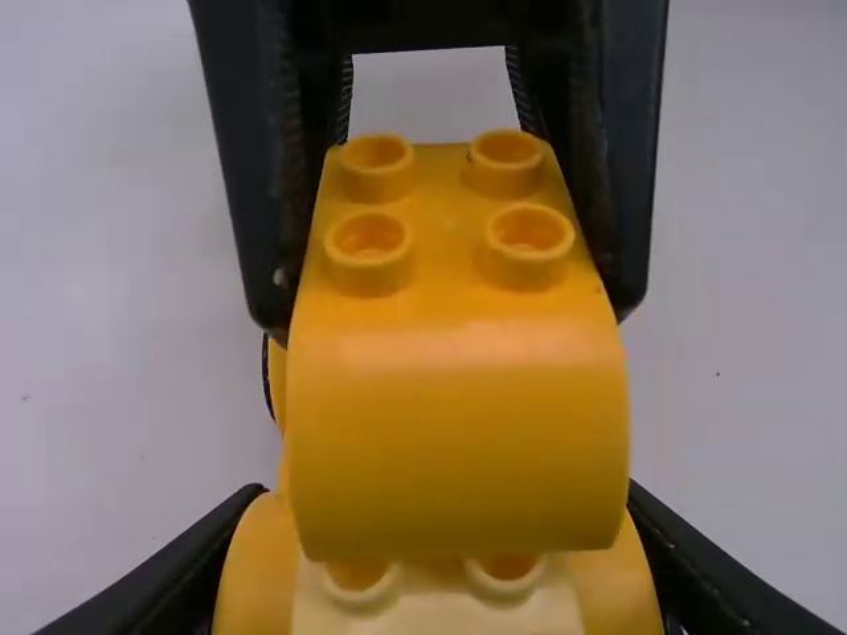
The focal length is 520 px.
[request] State the lateral offset of the raised studs seen at (368, 244) with respect to the gripper tips. (in mm) Reply in plain English.
[reply] Relative to the jaws, the side-to-side position of the raised studs seen at (368, 244) is 8 mm left.
[request] Exercise: find the lateral displacement from the fingertips to the curved block seen at (458, 443). (in mm) Reply in plain English.
[reply] The sideways correction needed to align the end effector with the curved block seen at (458, 443) is 2 mm right.
